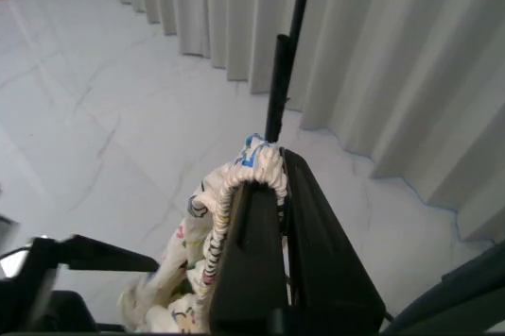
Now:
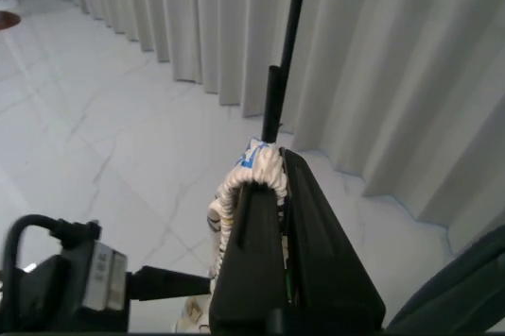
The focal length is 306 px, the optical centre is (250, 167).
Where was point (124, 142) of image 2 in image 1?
[129, 116]
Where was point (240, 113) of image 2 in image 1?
[248, 89]
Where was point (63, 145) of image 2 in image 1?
[68, 118]
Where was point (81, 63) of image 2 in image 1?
[87, 34]
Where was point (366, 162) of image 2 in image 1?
[376, 143]
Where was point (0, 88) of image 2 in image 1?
[5, 58]
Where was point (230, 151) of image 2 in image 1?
[237, 128]
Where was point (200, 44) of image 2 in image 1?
[208, 16]
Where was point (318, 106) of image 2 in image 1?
[328, 83]
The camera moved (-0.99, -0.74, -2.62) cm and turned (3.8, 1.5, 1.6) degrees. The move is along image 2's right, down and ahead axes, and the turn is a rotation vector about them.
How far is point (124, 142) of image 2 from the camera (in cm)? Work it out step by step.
Match in image 1: (129, 116)
Lens distortion: small
Corrected for the turn = (129, 116) rotated by (-3.8, -1.5, -1.6) degrees = (120, 140)
Disparity in x = 120 − 124 = -4 px, too small to triangulate
Depth by eye ≈ 151.4 cm
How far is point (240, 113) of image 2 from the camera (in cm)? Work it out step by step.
Match in image 1: (248, 89)
Lens distortion: small
Corrected for the turn = (248, 89) rotated by (-3.8, -1.5, -1.6) degrees = (238, 110)
Disparity in y = 110 − 113 = -3 px, too small to triangulate
Depth by eye ≈ 175.7 cm
